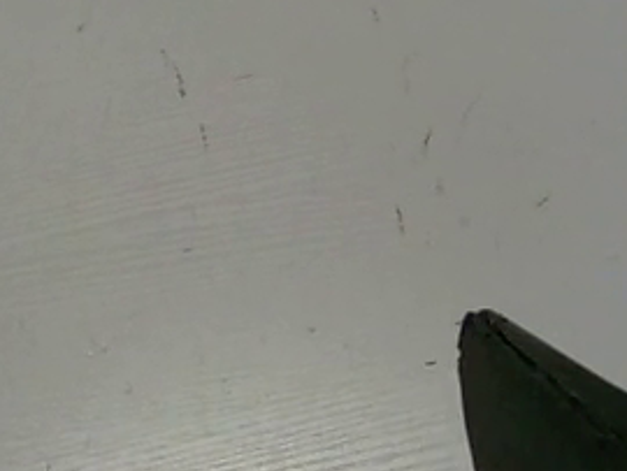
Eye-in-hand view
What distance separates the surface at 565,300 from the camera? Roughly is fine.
Roughly 39 centimetres.

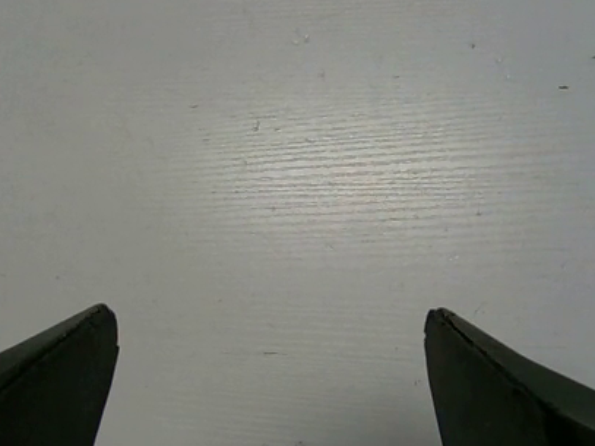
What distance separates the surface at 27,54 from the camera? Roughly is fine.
Roughly 36 centimetres.

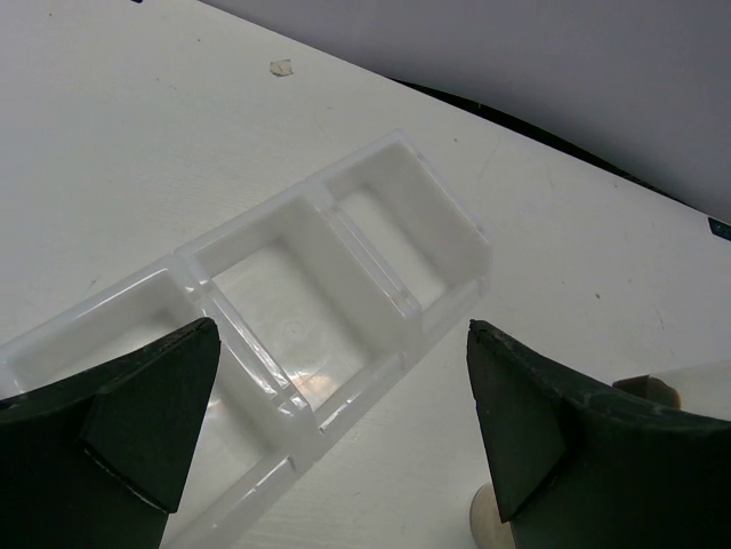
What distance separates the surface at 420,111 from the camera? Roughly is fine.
Roughly 56 centimetres.

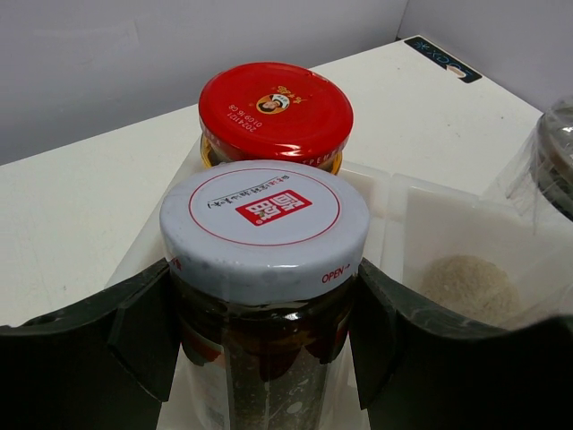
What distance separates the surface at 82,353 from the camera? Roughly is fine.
Roughly 7 centimetres.

